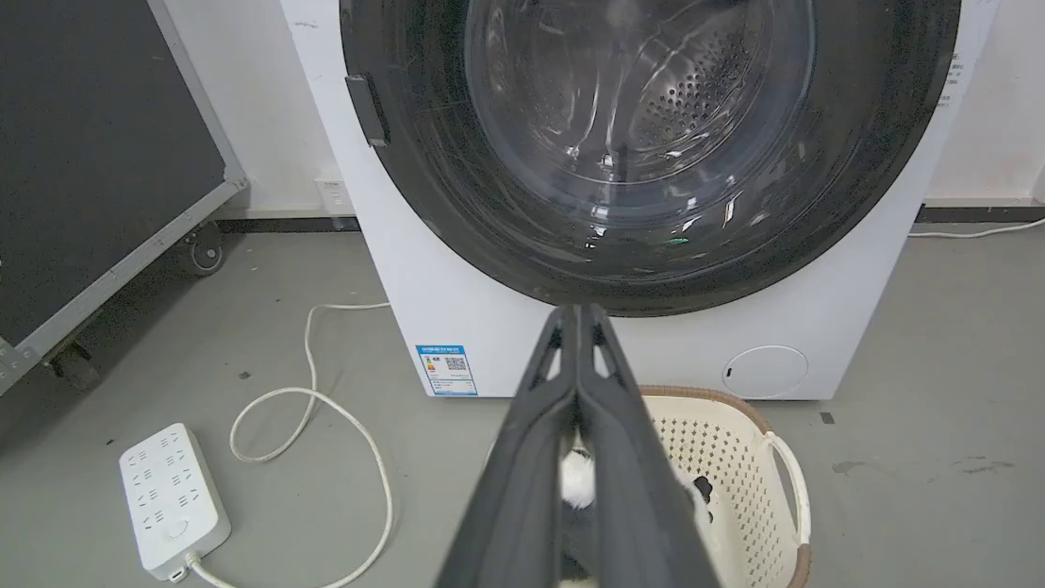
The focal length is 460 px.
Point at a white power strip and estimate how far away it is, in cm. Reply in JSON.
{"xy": [181, 523], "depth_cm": 56.9}
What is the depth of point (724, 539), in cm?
52.8
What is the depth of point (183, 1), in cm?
87.5
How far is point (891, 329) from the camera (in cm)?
81.8
